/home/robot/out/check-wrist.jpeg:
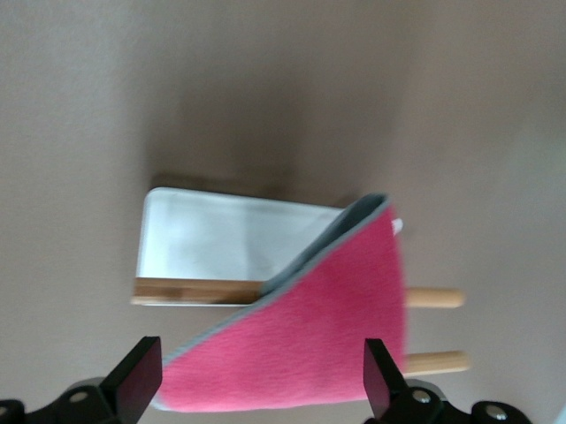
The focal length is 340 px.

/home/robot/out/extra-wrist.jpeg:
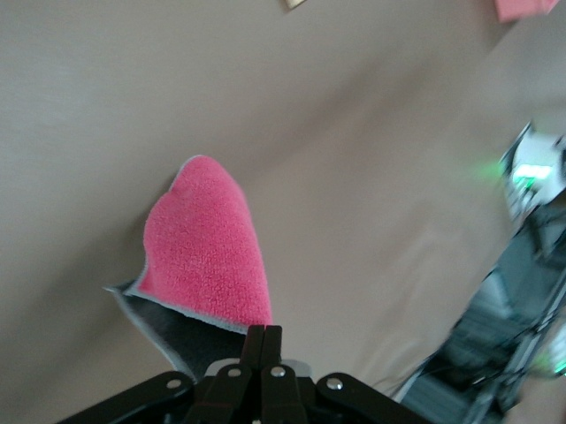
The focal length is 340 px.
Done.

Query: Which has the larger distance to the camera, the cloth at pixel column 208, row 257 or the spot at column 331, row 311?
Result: spot at column 331, row 311
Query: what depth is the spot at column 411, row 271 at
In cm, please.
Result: 77.9
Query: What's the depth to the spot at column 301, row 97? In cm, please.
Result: 56.6
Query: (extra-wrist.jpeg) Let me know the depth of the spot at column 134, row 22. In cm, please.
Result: 42.5
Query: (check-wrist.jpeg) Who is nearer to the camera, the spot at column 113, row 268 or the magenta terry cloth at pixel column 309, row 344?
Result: magenta terry cloth at pixel column 309, row 344
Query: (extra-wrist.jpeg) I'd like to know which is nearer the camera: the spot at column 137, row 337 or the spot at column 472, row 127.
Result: spot at column 137, row 337
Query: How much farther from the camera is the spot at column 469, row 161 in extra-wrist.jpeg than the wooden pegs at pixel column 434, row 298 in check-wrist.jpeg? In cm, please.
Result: 59.0
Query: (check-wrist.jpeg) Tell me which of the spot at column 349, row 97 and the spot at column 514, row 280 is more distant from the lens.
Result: spot at column 514, row 280
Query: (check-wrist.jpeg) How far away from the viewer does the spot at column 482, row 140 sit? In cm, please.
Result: 34.0
